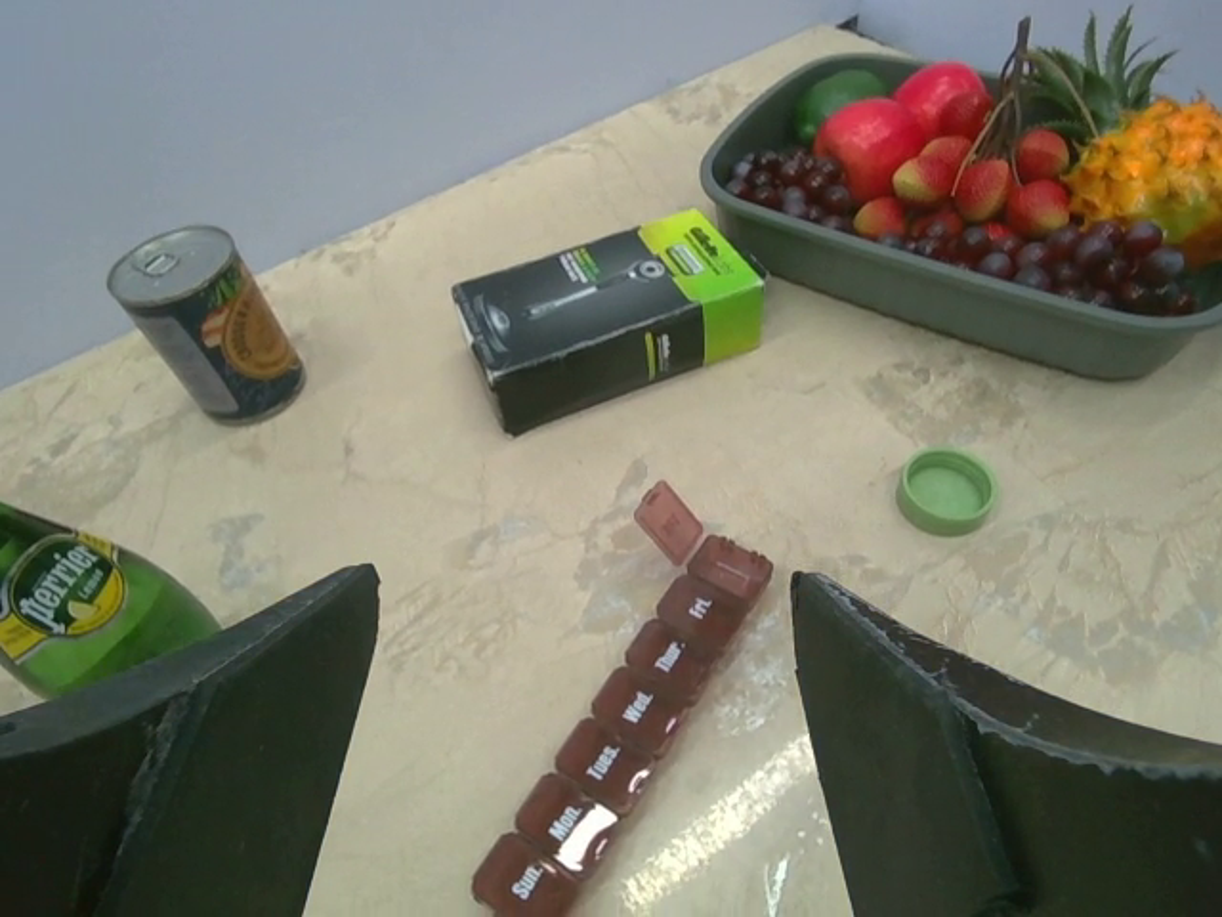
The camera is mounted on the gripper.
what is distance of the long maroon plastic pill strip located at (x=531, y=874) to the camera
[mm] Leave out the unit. 296
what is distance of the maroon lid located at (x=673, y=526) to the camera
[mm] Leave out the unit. 381
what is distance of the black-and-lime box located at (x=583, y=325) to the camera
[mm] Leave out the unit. 456
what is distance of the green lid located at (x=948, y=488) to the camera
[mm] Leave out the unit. 417
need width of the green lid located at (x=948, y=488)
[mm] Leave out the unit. 49
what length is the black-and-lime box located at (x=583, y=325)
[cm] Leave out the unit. 18.7
